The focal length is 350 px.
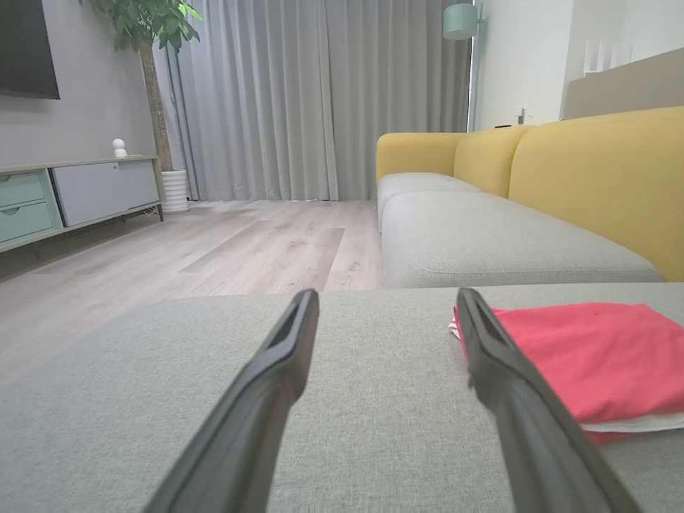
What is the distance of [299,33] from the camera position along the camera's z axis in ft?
11.14

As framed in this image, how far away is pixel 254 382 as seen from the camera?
72mm

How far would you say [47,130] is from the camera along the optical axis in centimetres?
228.1

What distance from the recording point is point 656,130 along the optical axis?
72.9 cm

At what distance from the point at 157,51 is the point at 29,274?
8.347 feet

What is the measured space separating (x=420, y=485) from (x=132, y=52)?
3.87m

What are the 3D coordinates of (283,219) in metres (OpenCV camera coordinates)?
(-0.461, -0.298, 2.882)

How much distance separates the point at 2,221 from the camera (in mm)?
1679

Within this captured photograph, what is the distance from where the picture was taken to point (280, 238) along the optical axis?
229.7cm

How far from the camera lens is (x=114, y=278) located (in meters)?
1.71

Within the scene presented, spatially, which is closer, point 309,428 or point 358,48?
point 309,428

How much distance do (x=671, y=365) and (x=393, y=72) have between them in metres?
3.71

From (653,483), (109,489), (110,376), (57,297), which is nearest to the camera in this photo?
(653,483)

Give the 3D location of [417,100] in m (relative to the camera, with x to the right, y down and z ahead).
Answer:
(0.760, -1.558, 3.460)

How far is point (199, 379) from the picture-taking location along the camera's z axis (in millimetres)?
313

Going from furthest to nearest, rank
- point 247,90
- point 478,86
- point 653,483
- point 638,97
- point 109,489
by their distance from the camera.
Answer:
point 247,90, point 478,86, point 638,97, point 109,489, point 653,483

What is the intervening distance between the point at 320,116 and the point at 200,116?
3.957 feet

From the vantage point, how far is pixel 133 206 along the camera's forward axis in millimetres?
2566

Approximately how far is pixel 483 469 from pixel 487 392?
170 mm

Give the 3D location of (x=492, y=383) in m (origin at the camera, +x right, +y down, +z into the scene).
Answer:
(0.034, 0.029, 0.074)

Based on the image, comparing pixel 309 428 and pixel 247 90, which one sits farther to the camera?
pixel 247 90

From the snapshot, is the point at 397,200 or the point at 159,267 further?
the point at 159,267

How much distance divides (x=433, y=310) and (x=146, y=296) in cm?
139.8
